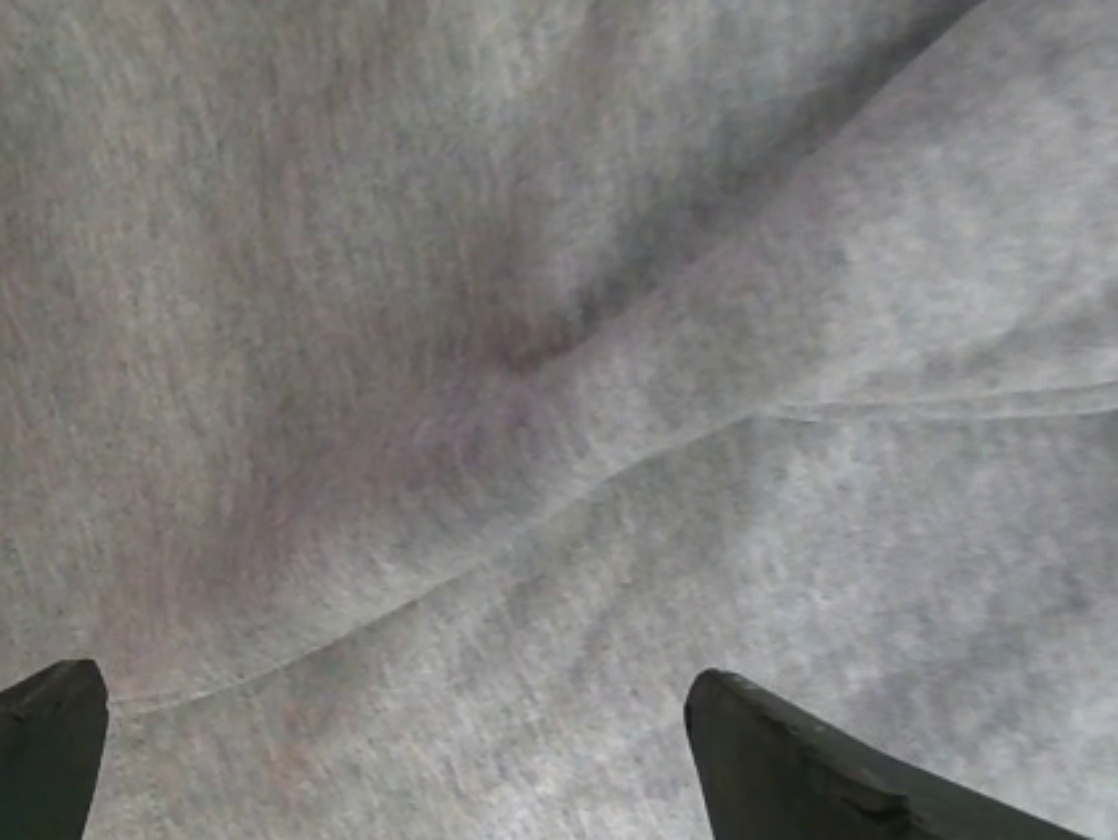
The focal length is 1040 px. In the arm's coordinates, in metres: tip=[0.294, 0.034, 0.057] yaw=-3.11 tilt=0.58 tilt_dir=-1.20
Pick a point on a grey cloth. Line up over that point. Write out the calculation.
Grey cloth: pixel (441, 335)
Where the gripper would land: (457, 583)
Gap right in the image: about -0.005 m
Gap up in the image: about 0.046 m
Image right, in the arm's axes = (cos(yaw), sin(yaw)) = (cos(-3.11), sin(-3.11)) = (-1.000, -0.032)
Image up, in the arm's axes = (-sin(yaw), cos(yaw)) = (0.032, -1.000)
Move = gap right * image right + gap up * image up = -0.005 * (-1.000, -0.032) + 0.046 * (0.032, -1.000) = (0.006, -0.046) m
New position = tip + move = (0.294, 0.034) + (0.006, -0.046) = (0.300, -0.012) m
Length of the move = sqrt(0.006^2 + (-0.046)^2) = 0.046 m
Lined up already (within 0.02 m)? 0.046 >= 0.02, so no
